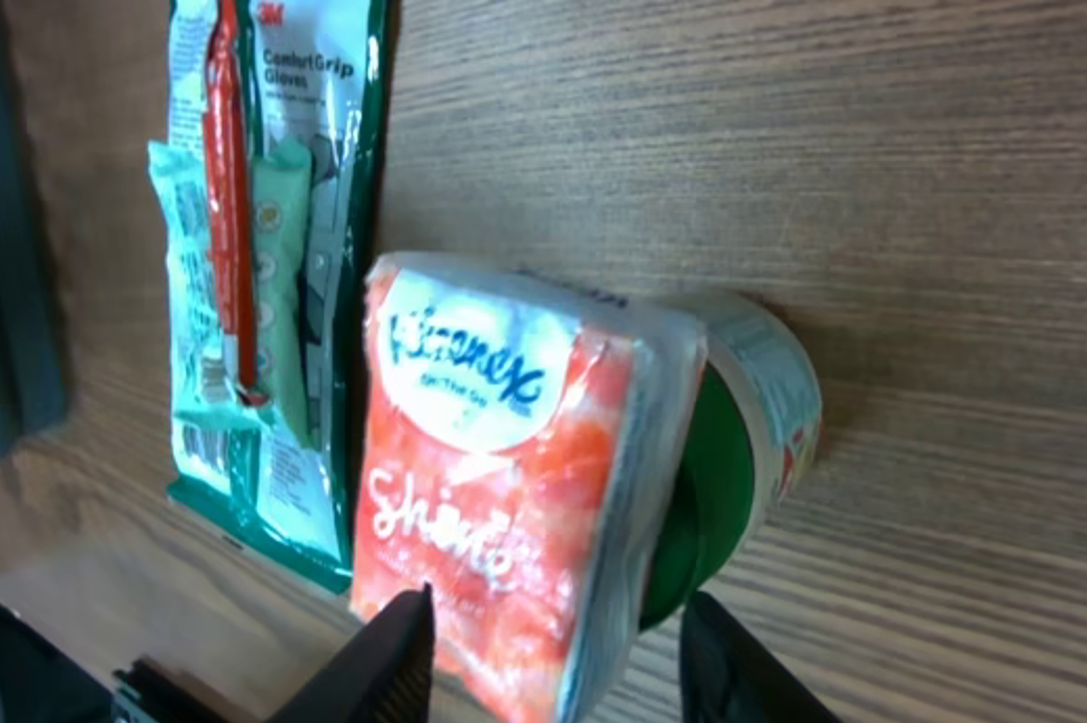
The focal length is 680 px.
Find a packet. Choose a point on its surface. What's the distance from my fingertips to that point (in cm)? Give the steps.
Where the fingertips would meet: pixel (554, 624), depth ≈ 9.5 cm
Packet: pixel (536, 375), depth ≈ 9.9 cm
Ahead = object depth - fingertip depth = 9.9 - 9.5 = 0.4 cm
Right of the fingertips ≈ -0.3 cm
Down from the fingertips ≈ -3.5 cm
Straight-line distance = sqrt(ahead^2 + right^2 + down^2) = sqrt(0.4^2 + (-0.3)^2 + (-3.5)^2) = 3.5 cm
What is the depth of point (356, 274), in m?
0.274
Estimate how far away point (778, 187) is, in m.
0.179
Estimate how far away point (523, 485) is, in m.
0.104
